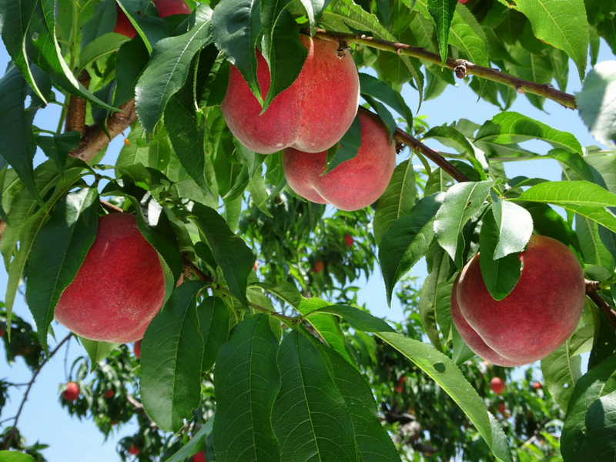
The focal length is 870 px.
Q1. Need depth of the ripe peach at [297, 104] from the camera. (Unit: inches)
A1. 18.9 inches

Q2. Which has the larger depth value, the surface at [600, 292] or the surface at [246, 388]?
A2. the surface at [600, 292]

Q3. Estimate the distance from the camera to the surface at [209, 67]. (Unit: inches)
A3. 18.5 inches

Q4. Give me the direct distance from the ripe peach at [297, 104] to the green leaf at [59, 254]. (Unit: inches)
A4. 6.1 inches

